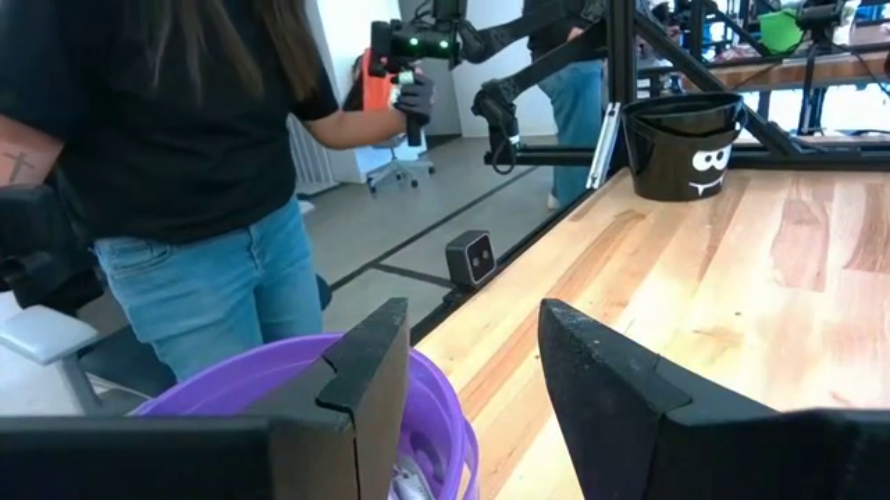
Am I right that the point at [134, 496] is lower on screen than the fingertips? Yes.
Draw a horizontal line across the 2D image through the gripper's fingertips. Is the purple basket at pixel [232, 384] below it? Yes.
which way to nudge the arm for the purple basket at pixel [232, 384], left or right Left, no doubt.
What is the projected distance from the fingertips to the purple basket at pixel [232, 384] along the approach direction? Looks like 8.4cm.
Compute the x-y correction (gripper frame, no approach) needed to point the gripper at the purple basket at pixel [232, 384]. Go 11.1cm to the left and 8.0cm down.
